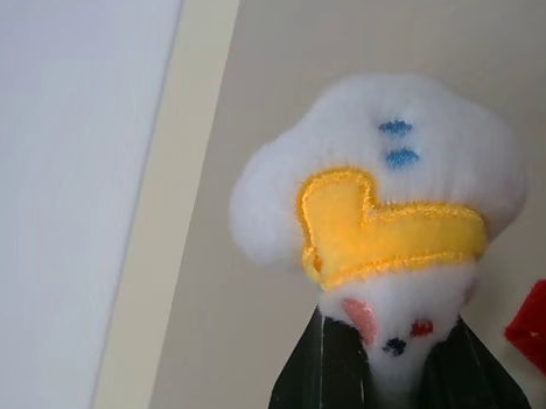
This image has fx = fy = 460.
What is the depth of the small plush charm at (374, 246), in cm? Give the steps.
True size ~ 4.2 cm
Edges: (240, 178), (470, 295)
Size in pixels = sqrt((470 - 240)**2 + (295 - 178)**2) = 258 px
Distance from the camera = focal length * true size / size in pixels = 460 * 4.2 / 258 = 7.5 cm
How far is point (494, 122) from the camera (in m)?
0.077
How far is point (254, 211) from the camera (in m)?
0.075
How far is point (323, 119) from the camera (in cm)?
7.4
